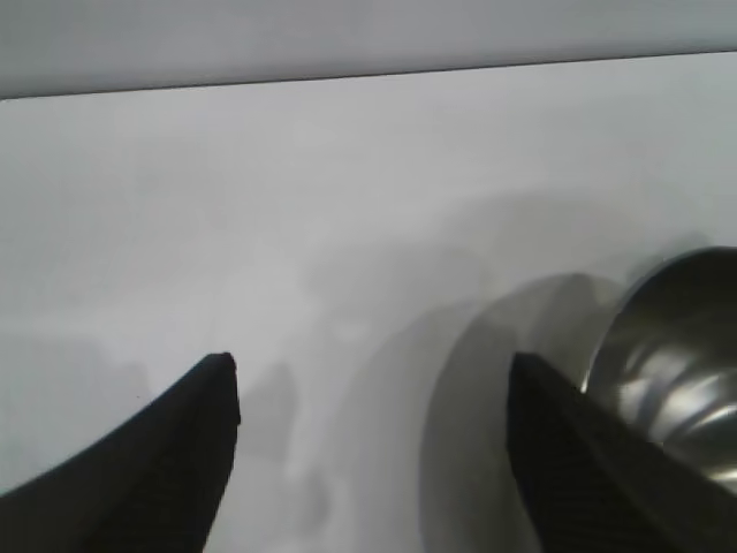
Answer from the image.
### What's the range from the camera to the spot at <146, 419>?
92 mm

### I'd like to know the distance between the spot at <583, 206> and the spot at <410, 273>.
139 mm

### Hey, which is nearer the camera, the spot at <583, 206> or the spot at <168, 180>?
the spot at <168, 180>

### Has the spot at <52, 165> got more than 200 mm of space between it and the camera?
yep

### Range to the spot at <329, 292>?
293 mm

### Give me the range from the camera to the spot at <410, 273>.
315 mm

